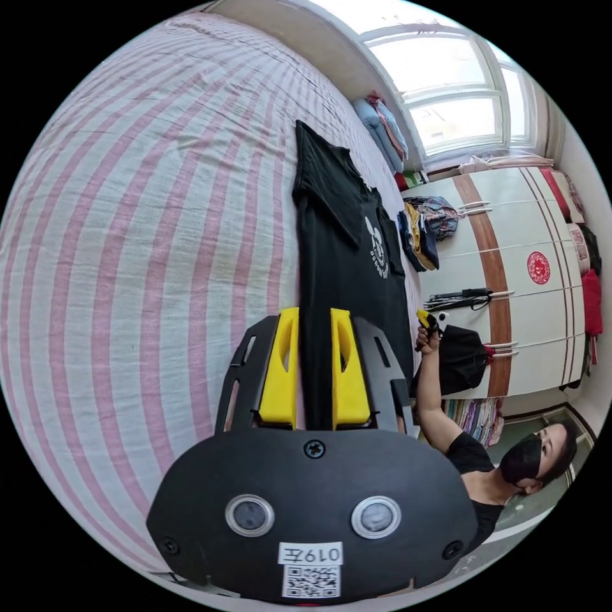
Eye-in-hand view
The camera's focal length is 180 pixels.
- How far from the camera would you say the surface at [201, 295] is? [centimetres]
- Roughly 12.5 centimetres.
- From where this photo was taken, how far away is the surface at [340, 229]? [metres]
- About 0.284 metres.
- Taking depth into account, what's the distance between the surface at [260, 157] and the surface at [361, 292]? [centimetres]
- Approximately 27.0 centimetres.
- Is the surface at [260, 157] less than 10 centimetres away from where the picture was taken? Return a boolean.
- False
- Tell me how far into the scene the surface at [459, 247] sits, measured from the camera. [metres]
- I'd estimate 1.350 metres.
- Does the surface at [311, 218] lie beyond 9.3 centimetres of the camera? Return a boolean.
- True
